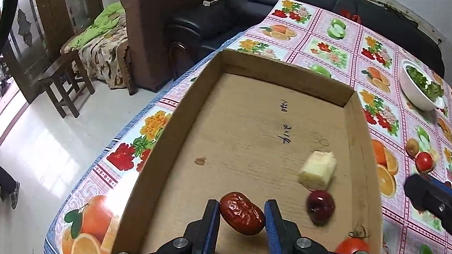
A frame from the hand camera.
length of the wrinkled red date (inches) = 1.2
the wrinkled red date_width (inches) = 0.8
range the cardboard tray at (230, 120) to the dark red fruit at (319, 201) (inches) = 5.1
